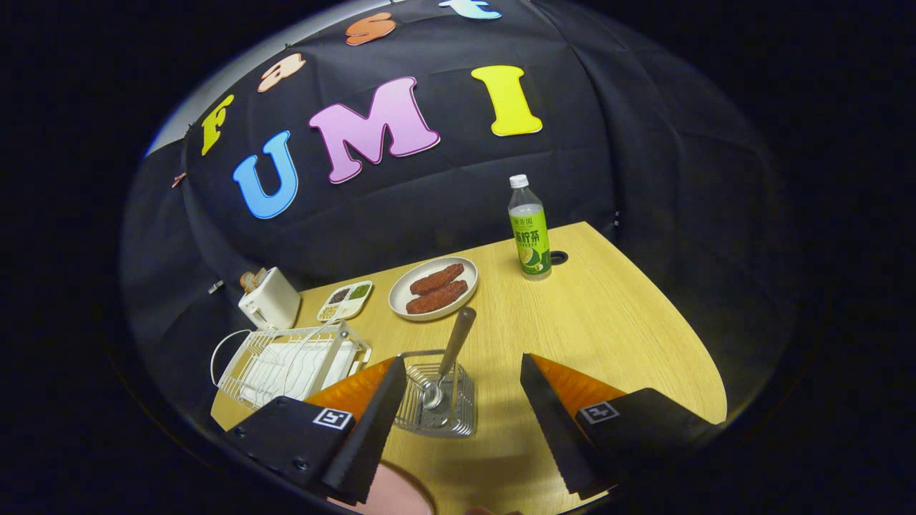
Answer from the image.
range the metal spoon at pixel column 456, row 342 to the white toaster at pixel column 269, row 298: 61.0 centimeters
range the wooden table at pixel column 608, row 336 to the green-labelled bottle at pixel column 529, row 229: 22.6 centimeters
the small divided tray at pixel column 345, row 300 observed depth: 56.1 centimeters
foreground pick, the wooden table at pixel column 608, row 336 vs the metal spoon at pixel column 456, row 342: the metal spoon
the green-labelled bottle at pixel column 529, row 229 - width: 5.9 centimeters
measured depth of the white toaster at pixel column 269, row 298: 47.6 centimeters
